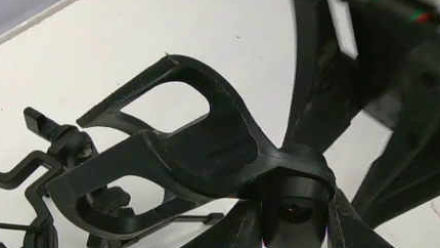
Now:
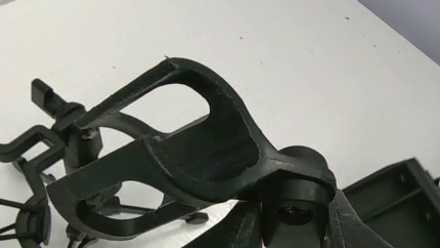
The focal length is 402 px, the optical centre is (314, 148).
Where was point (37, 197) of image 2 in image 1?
[41, 218]
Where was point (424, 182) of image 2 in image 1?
moved
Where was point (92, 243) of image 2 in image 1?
out of view
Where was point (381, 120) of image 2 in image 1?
hidden
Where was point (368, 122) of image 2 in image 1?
hidden
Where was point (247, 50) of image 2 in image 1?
[245, 48]
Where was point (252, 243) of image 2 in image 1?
on the gripper
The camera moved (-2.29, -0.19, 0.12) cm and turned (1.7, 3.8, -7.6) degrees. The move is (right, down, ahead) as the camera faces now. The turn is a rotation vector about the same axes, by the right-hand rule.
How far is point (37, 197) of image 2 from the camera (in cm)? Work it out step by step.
In image 1: (41, 218)
Lens distortion: too large to triangulate
Depth ≈ 18.4 cm
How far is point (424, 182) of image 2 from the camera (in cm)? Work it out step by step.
In image 1: it moved, so can't triangulate
Depth ≈ 25.1 cm
